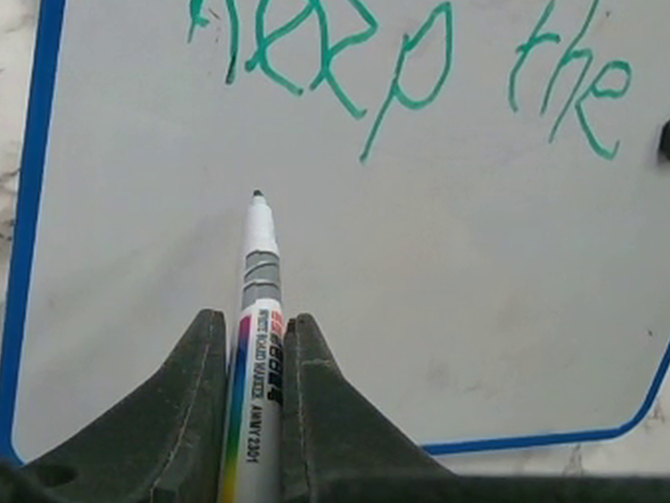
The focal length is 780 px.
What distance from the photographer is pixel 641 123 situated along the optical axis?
0.304 meters

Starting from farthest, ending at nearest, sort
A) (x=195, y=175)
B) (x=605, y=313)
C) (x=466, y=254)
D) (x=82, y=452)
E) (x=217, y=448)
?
(x=605, y=313) > (x=466, y=254) > (x=195, y=175) > (x=217, y=448) > (x=82, y=452)

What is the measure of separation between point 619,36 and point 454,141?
7.4cm

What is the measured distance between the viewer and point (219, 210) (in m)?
0.239

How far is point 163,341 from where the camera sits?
0.819 feet

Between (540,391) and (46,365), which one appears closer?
(46,365)

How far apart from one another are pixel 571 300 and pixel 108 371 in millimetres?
191

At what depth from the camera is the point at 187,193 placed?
0.760ft

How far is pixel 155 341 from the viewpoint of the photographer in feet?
0.814

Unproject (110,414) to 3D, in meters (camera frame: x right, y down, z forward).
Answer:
(-0.028, 0.021, 0.096)

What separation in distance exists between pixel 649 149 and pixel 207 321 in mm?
232

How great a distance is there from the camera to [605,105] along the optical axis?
0.957 feet

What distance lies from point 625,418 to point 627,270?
0.086 meters

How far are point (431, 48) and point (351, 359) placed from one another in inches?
4.49

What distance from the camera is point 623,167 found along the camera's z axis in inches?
12.18

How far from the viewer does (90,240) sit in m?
0.224

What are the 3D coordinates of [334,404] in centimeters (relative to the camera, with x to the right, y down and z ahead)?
(0.0, 2.0, 10.0)

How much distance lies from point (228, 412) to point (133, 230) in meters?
0.124

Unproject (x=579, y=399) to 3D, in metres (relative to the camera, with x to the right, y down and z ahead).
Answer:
(0.110, 0.067, 0.357)

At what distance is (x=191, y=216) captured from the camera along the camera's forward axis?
0.774 feet

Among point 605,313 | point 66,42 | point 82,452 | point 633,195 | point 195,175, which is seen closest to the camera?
point 82,452

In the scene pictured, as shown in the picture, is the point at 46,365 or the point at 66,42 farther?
the point at 46,365
